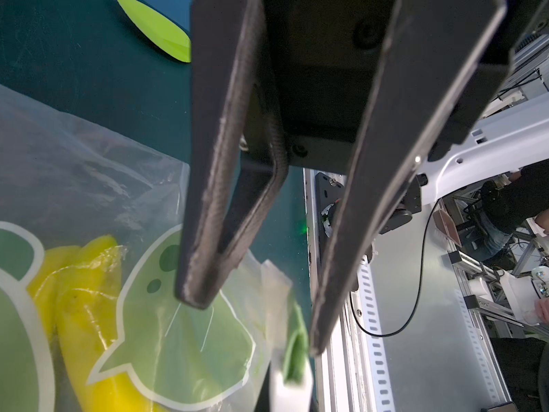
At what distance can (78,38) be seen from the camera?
26.8 cm

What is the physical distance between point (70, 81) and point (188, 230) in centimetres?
28.0

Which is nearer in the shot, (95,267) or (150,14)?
(95,267)

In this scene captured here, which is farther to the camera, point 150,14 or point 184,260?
point 150,14

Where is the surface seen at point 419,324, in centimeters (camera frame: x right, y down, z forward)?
(26.9, 20.5, 40.5)

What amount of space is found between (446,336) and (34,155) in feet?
2.15

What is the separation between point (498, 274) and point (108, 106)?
1081 millimetres

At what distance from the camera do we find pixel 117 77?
0.27 m

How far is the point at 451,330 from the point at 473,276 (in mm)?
276

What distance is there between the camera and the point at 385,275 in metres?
0.41

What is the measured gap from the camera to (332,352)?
279 mm

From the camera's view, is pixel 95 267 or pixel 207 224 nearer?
pixel 207 224

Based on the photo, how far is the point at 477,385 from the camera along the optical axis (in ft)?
1.40

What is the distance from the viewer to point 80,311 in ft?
0.47

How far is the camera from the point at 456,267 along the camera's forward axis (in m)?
0.59

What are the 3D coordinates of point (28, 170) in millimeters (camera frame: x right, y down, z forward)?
(-193, -26, 193)

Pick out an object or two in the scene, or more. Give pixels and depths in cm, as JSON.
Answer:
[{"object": "white slider", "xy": [289, 388], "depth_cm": 6.9}]

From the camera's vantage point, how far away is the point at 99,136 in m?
0.23
